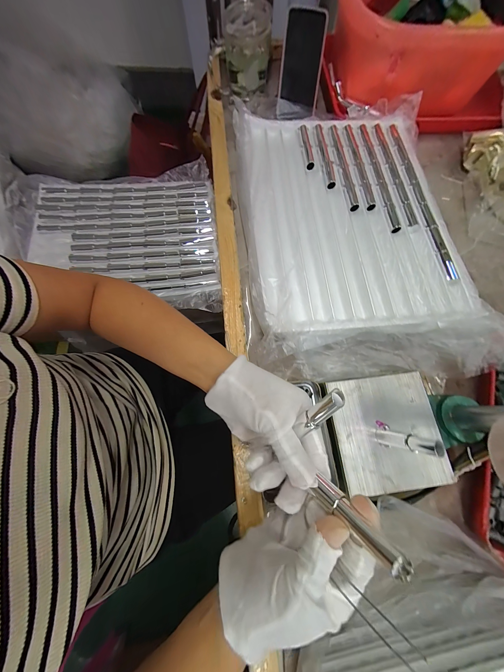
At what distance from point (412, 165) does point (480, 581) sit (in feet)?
1.974

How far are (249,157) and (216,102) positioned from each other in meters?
0.200

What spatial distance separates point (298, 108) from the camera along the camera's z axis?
442 mm

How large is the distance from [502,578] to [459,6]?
0.911 meters

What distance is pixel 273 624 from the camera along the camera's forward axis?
13.6 cm

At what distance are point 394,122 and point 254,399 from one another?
0.595 metres

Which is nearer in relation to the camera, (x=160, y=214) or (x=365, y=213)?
(x=365, y=213)

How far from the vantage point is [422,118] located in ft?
1.509

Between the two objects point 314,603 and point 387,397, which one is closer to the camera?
point 314,603

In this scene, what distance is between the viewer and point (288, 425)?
176mm

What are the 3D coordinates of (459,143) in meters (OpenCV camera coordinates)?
(0.446, -0.414, 0.478)

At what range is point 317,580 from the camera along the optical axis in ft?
0.449

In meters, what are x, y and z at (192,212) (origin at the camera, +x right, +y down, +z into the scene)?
(-0.150, -0.312, 0.562)

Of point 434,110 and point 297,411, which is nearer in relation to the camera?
point 297,411

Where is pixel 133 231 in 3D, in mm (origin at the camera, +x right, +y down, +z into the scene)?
(-287, -253, 536)

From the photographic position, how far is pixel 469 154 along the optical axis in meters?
0.440

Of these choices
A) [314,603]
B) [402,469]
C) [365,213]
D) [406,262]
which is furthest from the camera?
[365,213]

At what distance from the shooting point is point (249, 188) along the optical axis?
0.375 meters

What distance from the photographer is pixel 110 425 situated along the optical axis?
29.6 centimetres

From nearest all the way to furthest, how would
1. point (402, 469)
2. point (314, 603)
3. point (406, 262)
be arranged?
point (314, 603), point (402, 469), point (406, 262)

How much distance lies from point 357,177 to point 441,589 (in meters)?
0.572

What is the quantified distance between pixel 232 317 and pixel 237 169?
303 mm

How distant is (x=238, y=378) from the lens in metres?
0.188
